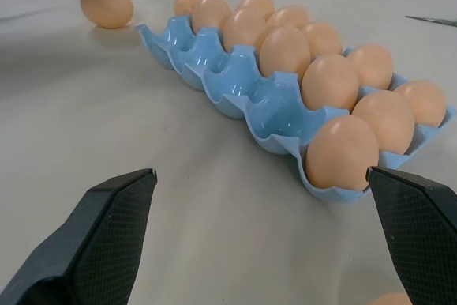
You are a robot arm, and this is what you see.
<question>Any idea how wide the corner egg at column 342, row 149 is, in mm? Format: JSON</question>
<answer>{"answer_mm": 39}</answer>
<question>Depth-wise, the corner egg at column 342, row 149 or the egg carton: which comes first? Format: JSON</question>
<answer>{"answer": "corner egg"}</answer>
